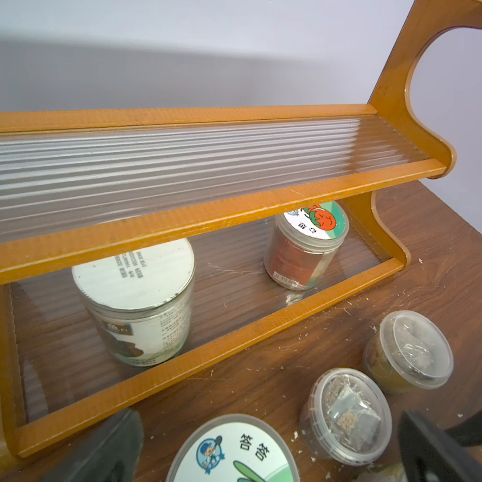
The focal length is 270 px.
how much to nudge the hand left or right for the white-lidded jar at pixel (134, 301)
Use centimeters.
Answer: left: 8.9
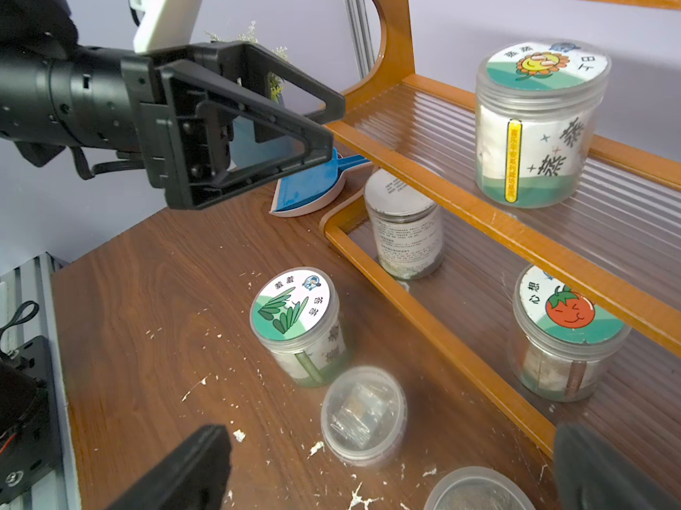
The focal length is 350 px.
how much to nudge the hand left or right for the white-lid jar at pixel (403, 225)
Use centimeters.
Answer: right: 3.5
